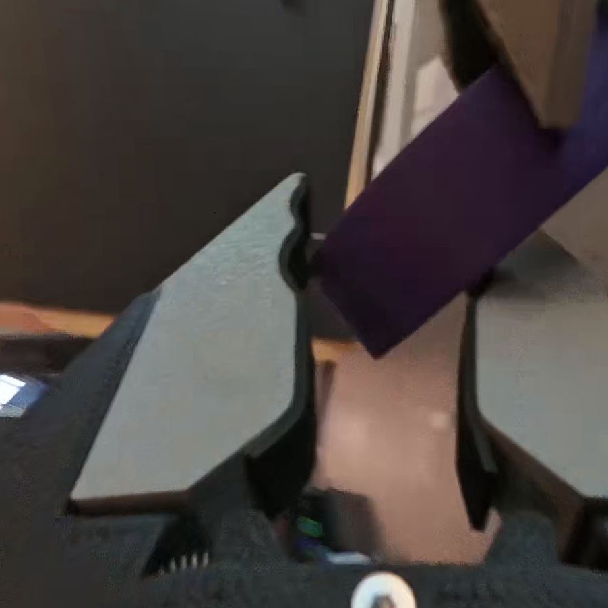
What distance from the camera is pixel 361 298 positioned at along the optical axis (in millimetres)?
99

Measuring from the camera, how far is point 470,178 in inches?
3.28

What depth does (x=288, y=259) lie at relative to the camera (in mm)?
105

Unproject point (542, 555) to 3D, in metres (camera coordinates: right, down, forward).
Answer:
(0.026, 0.026, 0.058)

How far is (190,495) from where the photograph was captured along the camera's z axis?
0.069 metres

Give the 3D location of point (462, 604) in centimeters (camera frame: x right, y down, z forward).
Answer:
(1.5, 2.7, 5.3)

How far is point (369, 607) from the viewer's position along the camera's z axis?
0.183ft

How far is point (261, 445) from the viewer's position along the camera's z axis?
0.073m

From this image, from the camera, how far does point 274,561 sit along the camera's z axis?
0.062 m

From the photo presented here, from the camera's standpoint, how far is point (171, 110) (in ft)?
1.214

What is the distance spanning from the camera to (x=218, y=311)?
0.306ft
